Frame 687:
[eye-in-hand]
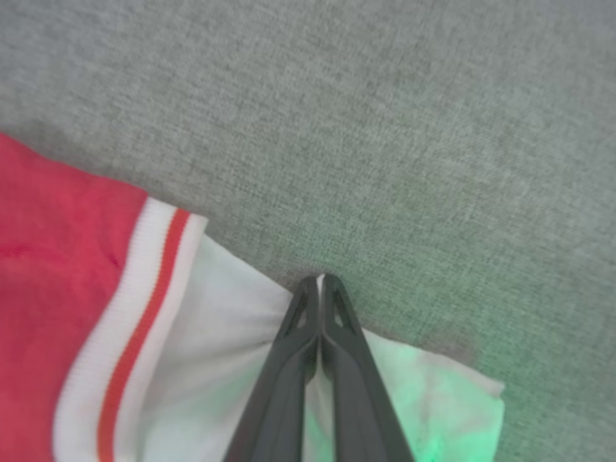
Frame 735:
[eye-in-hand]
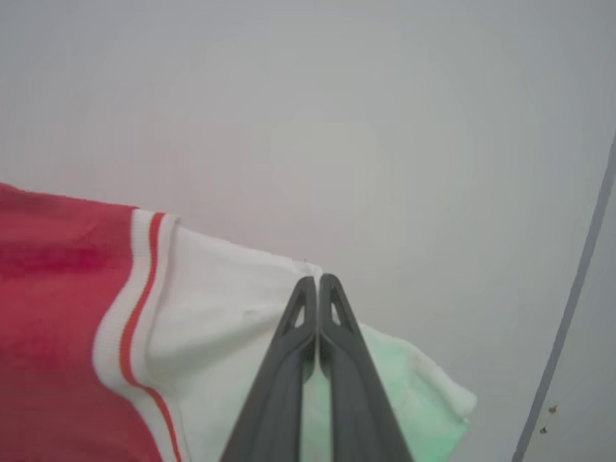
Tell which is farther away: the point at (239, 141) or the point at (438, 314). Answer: The point at (438, 314).
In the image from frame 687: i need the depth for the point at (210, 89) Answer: 10.2 cm.
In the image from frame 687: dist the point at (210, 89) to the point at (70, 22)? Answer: 5.5 cm.
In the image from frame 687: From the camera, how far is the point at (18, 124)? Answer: 10.4 cm.
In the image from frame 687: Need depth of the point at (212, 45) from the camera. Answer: 10.3 cm.
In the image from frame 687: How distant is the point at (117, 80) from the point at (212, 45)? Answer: 3.4 cm.
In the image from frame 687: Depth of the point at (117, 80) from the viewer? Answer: 10.4 cm.
